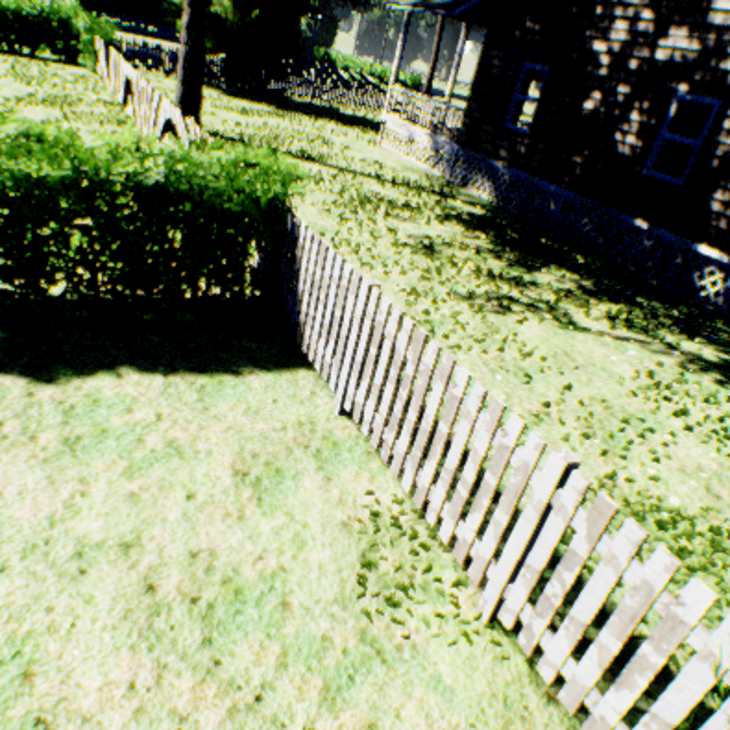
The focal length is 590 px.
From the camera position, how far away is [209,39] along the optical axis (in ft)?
88.1

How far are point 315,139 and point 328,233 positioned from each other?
11.3 metres

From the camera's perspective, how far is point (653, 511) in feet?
18.3

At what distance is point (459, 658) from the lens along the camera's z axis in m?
3.64

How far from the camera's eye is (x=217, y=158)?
6.21m

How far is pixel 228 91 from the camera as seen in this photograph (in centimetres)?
2932

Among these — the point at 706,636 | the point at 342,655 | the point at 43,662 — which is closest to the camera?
the point at 706,636

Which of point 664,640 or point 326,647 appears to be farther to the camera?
point 326,647

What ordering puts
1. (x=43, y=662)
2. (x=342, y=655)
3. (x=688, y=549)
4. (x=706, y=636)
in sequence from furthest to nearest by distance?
(x=688, y=549) → (x=342, y=655) → (x=43, y=662) → (x=706, y=636)

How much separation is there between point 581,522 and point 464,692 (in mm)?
1254

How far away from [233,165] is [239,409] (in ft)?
8.79

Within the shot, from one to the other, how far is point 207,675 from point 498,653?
6.06 ft

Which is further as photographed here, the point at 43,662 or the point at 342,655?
the point at 342,655

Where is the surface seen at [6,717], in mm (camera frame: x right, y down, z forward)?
(-1776, 1748, 2700)

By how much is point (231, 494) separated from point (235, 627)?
1.22m

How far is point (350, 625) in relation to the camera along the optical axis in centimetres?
367

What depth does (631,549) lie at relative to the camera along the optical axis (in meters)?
2.96

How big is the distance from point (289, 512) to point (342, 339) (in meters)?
1.88

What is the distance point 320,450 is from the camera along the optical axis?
17.3 ft

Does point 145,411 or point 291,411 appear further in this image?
point 291,411

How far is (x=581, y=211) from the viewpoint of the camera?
15231 millimetres

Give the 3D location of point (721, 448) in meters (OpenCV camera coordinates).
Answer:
(4.15, 1.00, 7.10)

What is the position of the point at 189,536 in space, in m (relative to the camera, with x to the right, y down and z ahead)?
(-1.24, 1.22, 4.01)
